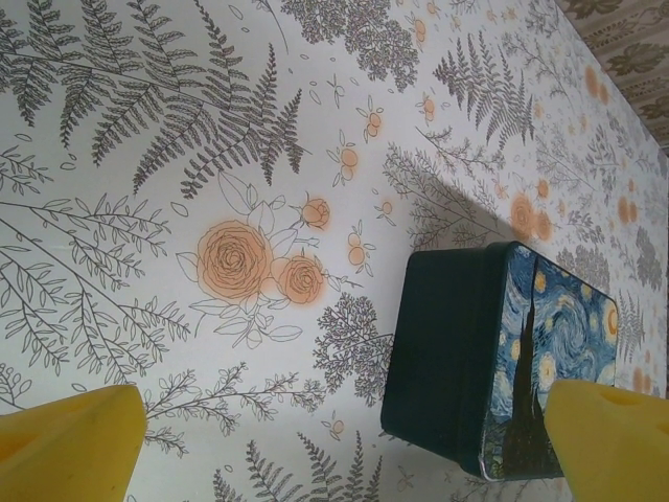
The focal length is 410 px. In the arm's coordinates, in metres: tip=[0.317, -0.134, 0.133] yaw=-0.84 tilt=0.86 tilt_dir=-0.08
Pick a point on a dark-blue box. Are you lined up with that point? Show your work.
Dark-blue box: at (470, 357)
Going straight down, the gripper lands at: (178, 348)
Error right in the picture ≈ 0.136 m
Error up in the picture ≈ -0.012 m
Picture right, in the arm's axes = (cos(yaw), sin(yaw)) = (cos(-0.84), sin(-0.84)) = (0.667, -0.745)
Picture up, in the arm's axes = (-sin(yaw), cos(yaw)) = (0.745, 0.667)
Move = error right × picture right + error up × picture up = 0.136 × (0.667, -0.745) + (-0.012) × (0.745, 0.667) = (0.082, -0.109) m
Target = tip + move = (0.317, -0.134) + (0.082, -0.109) = (0.399, -0.243) m
Length of the move = √(0.082² + (-0.109)²) = 0.136 m
Lined up (within 0.02 m)? 0.136 ≥ 0.02, so no
